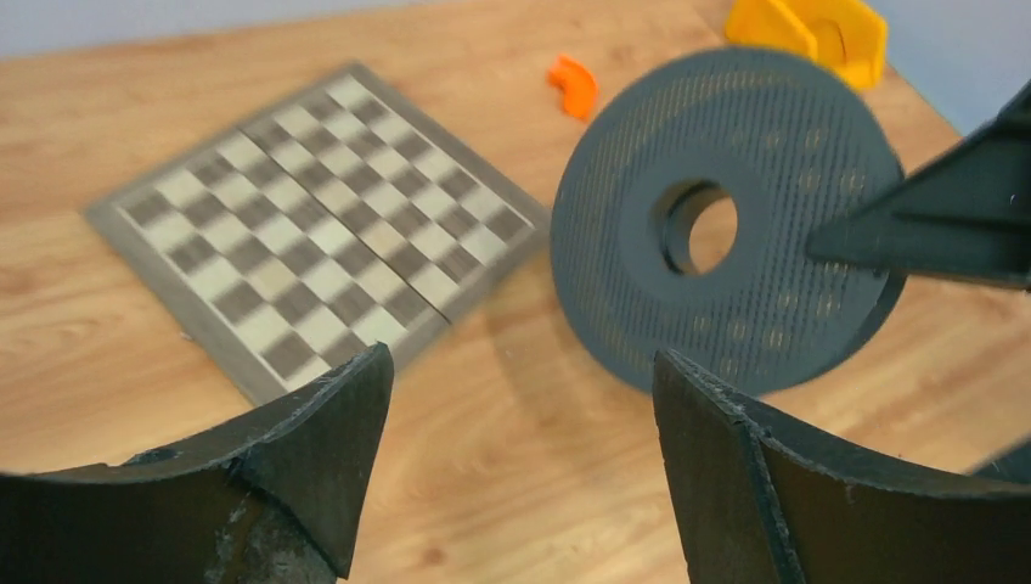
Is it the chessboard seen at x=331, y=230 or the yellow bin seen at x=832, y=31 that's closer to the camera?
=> chessboard
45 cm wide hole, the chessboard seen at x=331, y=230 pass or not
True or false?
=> True.
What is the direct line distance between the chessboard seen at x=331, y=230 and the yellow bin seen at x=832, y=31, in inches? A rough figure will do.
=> 26
